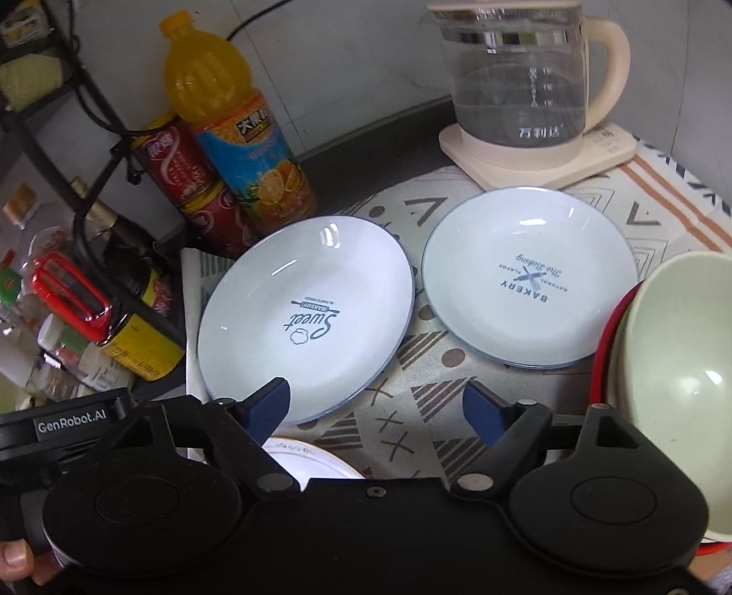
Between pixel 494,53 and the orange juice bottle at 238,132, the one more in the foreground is pixel 494,53.
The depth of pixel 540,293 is 24.7 centimeters.
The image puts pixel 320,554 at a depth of 3.9 centimeters.
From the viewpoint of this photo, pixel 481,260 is 27.6 centimeters away.
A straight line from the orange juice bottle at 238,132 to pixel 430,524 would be 31.9 centimeters long.
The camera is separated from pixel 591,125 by 29.3 centimeters.
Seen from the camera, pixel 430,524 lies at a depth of 4.6 centimeters.
